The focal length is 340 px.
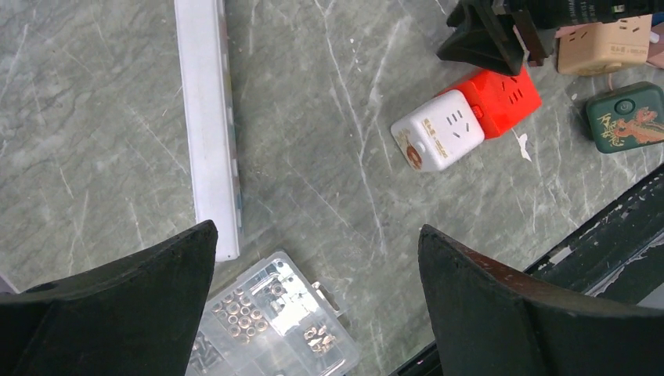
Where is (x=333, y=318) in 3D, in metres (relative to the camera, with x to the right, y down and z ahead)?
(0.003, 0.123, 0.325)

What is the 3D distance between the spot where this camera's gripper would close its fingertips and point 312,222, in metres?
0.204

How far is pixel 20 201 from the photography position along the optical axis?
1.024ft

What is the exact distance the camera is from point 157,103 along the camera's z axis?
1.057 feet

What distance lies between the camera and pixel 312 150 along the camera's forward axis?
346 mm

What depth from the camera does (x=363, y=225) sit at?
36.0 cm

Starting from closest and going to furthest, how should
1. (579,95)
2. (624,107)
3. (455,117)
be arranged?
(455,117) → (624,107) → (579,95)

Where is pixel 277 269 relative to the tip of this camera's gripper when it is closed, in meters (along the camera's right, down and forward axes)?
(-0.043, 0.055, 0.163)

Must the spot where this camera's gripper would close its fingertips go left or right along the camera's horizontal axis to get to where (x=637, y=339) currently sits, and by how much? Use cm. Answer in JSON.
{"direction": "right", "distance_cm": 4.8}

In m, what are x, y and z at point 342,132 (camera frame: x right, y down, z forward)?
(0.012, -0.059, 0.349)

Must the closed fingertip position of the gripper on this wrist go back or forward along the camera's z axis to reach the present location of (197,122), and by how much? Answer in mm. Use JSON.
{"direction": "forward", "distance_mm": 104}

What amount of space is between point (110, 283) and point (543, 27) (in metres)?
0.276

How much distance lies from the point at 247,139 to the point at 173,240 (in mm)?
233

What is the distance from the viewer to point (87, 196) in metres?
0.320

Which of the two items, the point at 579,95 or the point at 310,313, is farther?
the point at 579,95

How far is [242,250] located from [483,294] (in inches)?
11.50

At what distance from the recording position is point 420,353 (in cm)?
38.2

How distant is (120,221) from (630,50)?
521 mm

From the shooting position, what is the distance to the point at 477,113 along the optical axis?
305 millimetres

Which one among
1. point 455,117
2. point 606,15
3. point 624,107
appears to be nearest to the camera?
point 606,15

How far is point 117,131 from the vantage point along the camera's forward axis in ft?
1.047

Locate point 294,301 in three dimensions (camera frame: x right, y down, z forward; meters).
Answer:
(-0.034, 0.104, 0.313)

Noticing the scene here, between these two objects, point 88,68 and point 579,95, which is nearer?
point 88,68

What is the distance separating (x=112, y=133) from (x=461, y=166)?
35.6cm

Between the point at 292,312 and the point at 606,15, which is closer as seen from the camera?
the point at 606,15

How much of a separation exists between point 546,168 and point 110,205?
0.466 metres

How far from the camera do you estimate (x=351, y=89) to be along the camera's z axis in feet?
1.138
